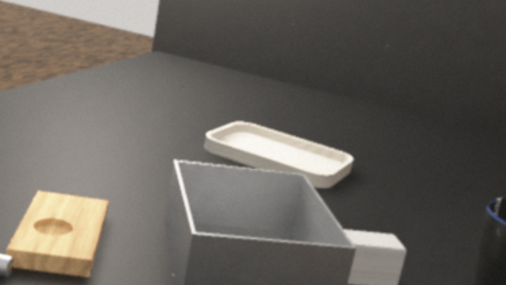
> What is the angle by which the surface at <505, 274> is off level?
84°
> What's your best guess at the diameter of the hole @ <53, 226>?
0.031 metres
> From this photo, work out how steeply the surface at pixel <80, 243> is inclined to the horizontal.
0°
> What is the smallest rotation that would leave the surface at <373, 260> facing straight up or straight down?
90°
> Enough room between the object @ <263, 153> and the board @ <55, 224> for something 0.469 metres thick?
Nope
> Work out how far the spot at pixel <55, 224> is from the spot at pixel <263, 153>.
0.349 metres
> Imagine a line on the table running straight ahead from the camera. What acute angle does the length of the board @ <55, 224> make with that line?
8°
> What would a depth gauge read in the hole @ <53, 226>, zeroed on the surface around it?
0.007 metres
